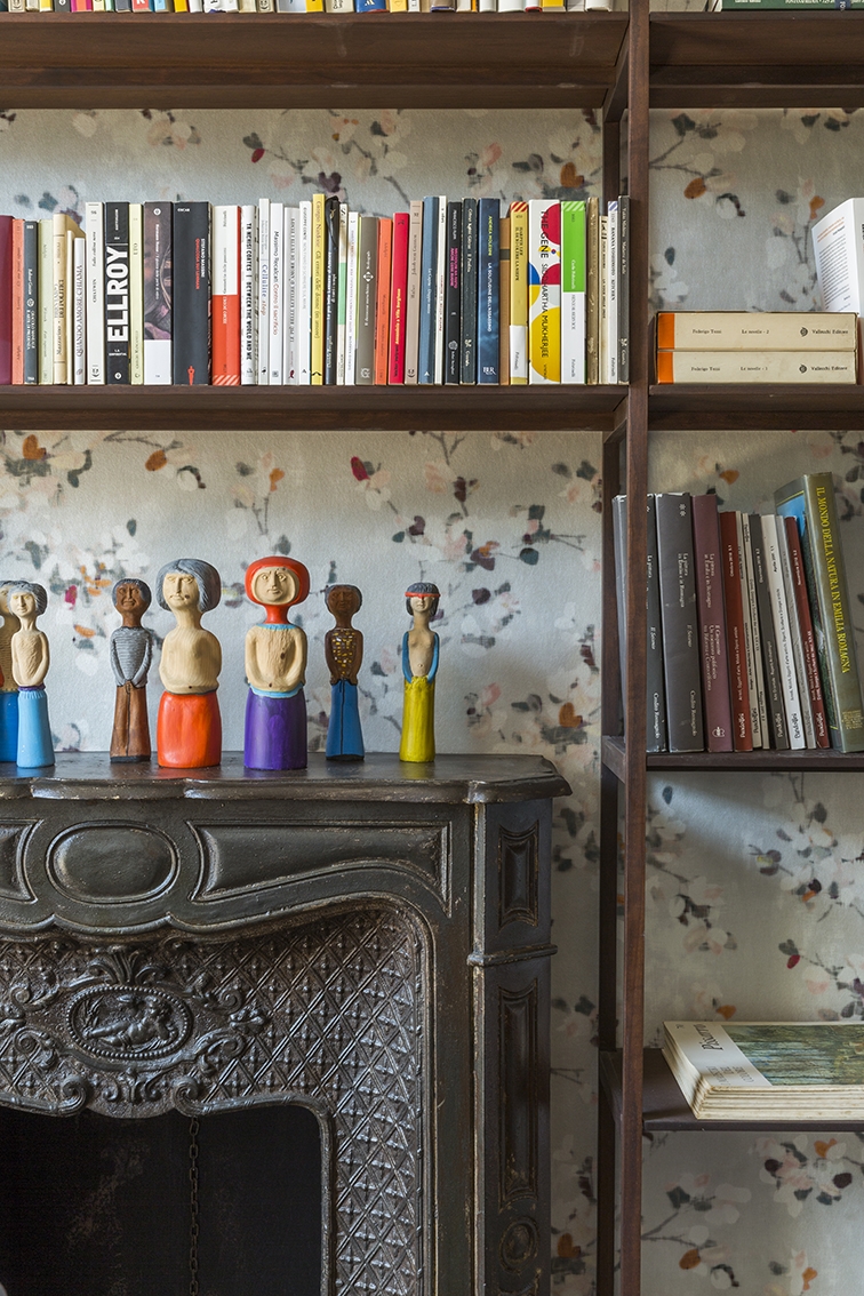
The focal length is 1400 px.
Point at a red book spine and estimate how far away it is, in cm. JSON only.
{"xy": [711, 622], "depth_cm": 162.4}
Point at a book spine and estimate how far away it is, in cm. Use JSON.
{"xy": [679, 624], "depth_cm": 160.9}
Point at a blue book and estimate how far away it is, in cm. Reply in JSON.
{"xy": [487, 289], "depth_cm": 157.1}
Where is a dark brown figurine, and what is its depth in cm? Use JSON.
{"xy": [132, 671], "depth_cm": 165.6}
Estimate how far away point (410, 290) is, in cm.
157.9
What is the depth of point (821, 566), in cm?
163.9
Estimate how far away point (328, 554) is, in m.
1.827
